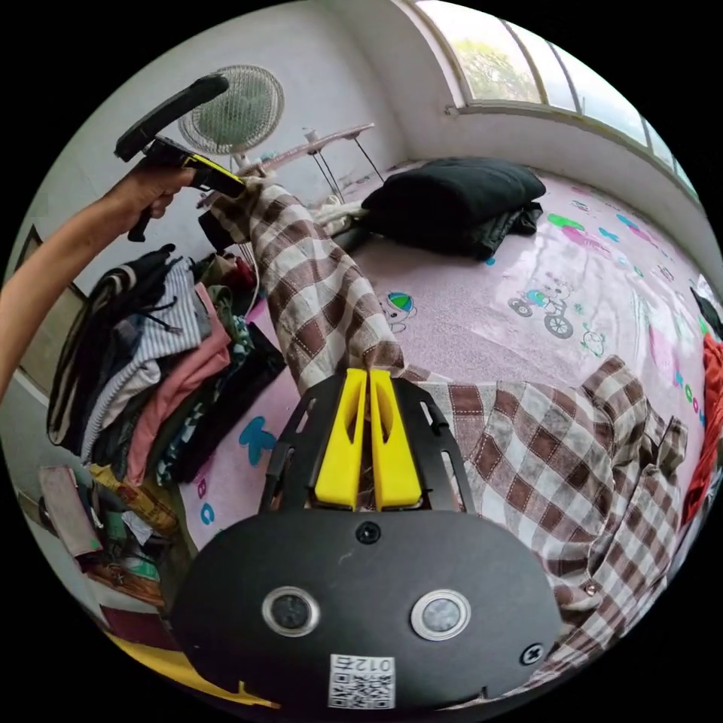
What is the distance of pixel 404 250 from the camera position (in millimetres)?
455

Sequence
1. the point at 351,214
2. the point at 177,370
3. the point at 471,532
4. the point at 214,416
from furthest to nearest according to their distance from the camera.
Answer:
the point at 351,214 > the point at 214,416 > the point at 177,370 > the point at 471,532

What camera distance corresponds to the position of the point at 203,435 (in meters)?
0.302

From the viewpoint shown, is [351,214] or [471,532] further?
[351,214]

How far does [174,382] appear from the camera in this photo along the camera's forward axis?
218mm

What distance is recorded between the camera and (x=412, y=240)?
437mm

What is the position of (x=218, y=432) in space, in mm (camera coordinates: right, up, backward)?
(-265, -120, -325)

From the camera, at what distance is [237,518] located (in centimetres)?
25.0

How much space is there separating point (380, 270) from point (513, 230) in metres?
0.358

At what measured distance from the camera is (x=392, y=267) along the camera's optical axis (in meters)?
0.433

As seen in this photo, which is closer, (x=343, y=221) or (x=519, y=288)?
(x=519, y=288)

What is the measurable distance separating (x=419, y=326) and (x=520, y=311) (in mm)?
173

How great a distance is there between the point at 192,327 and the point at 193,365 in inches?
1.98

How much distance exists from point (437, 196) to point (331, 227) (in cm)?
29.8

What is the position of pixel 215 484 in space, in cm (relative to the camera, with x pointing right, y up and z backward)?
(-26.9, -21.5, -29.5)

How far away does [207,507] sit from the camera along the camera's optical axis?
0.272 meters

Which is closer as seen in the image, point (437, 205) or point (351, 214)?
point (437, 205)

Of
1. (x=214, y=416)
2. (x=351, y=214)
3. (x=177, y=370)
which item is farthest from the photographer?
(x=351, y=214)

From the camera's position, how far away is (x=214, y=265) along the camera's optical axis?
21.36 inches

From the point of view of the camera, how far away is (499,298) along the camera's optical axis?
0.298 metres

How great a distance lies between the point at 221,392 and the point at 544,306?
0.554m

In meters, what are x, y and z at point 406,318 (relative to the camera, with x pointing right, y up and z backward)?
(0.076, 0.082, -0.342)

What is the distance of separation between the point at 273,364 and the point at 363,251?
37.7 centimetres
